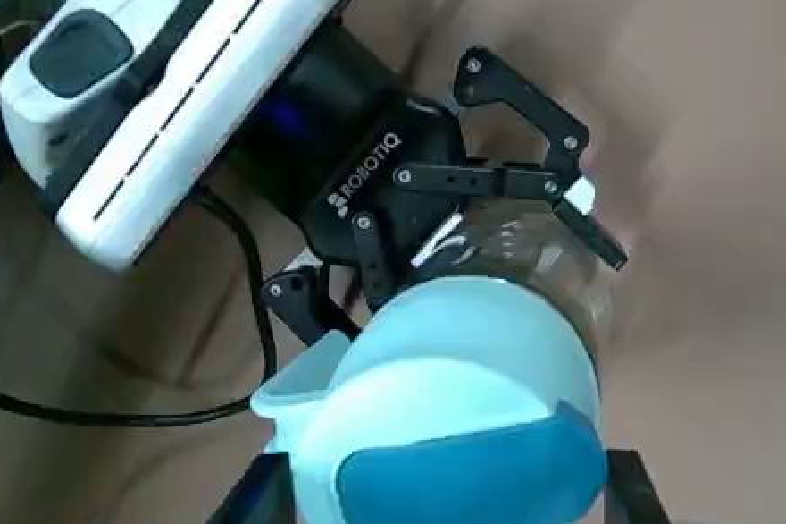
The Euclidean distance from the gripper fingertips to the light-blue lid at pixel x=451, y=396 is 3.1cm.
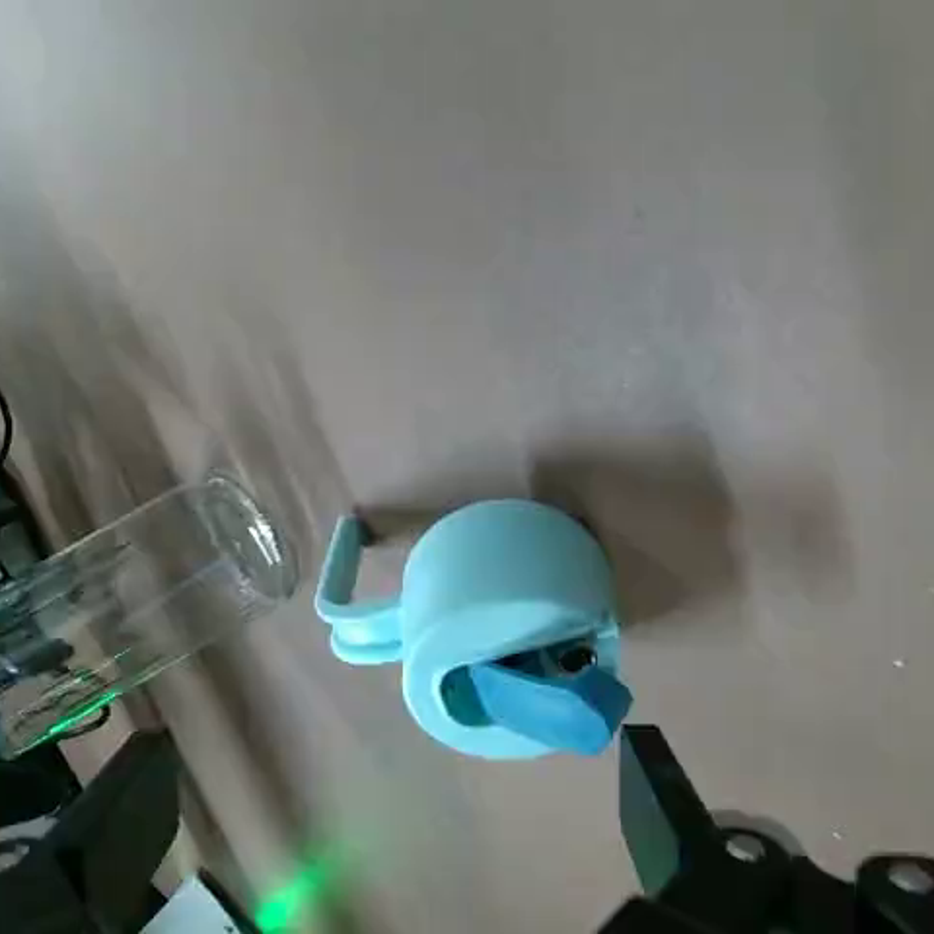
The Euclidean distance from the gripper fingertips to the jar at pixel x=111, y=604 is 22.1cm.
